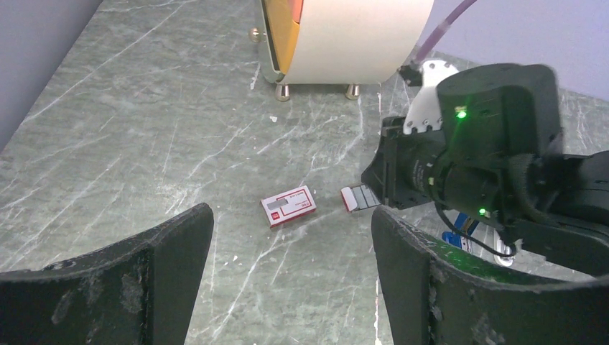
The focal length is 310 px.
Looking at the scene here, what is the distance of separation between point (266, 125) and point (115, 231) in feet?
0.820

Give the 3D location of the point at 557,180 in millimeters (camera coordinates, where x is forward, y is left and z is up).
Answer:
(218, -181, -4)

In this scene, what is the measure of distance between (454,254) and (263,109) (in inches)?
17.36

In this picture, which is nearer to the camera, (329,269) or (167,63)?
(329,269)

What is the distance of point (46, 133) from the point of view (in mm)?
405

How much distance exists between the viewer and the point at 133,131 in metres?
0.434

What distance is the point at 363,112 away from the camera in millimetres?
540

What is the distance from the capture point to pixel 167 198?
0.405 m

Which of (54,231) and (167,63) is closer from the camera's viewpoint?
(54,231)

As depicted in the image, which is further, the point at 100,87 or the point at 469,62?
the point at 469,62

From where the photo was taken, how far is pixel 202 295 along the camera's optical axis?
0.365 m

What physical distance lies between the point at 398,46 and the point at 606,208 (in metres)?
0.296

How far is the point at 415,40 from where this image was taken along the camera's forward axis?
0.397 m

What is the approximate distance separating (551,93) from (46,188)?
20.22 inches

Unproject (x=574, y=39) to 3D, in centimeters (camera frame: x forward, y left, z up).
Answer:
(60.1, -53.1, 26.3)

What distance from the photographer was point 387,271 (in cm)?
12.0

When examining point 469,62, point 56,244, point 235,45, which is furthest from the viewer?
point 469,62

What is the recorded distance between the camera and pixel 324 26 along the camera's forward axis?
0.353 meters

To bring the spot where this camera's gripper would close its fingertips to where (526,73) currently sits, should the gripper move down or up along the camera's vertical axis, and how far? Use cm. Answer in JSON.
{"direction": "up", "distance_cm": 8.3}

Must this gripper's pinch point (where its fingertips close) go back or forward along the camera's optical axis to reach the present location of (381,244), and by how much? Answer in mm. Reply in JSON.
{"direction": "back", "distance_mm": 19}

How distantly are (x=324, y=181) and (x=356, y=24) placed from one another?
21.6cm

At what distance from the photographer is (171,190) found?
1.347 ft

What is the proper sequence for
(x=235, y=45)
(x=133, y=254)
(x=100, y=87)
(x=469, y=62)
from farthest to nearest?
(x=469, y=62)
(x=235, y=45)
(x=100, y=87)
(x=133, y=254)

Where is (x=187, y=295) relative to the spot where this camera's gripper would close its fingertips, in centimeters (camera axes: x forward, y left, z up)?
(-3.3, 3.8, -2.8)

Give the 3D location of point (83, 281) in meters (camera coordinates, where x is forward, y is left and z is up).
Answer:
(0.062, 0.044, -0.022)

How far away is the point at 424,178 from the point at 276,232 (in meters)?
0.207

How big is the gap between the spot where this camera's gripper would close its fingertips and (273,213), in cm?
26.6
